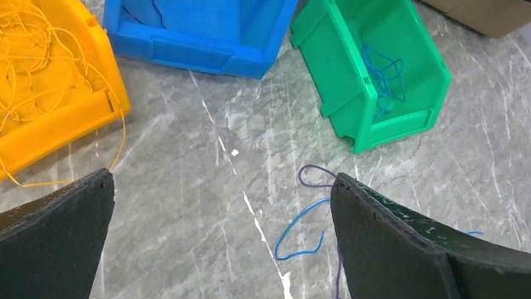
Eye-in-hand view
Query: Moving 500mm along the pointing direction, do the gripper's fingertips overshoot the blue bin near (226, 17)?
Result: Yes
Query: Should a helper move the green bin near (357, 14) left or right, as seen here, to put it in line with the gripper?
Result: Left
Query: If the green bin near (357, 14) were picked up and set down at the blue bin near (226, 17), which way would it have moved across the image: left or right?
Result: Left
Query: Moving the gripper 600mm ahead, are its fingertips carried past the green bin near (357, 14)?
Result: Yes
